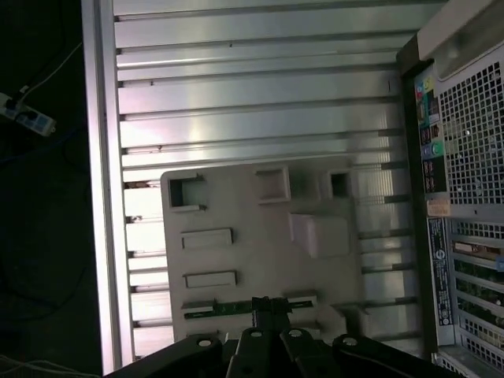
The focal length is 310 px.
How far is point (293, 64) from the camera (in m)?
0.37
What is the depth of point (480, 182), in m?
0.26
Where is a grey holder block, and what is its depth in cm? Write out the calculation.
Location: (210, 238)
Edges: (181, 241), (231, 236)
Apparent size = sqrt((231 - 181)^2 + (241 - 236)^2) = 50 px
Actual size: about 5.5 cm
Depth = focal length * actual size / apparent size = 310 * 5.5 / 50 = 34.1 cm
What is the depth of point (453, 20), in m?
0.26
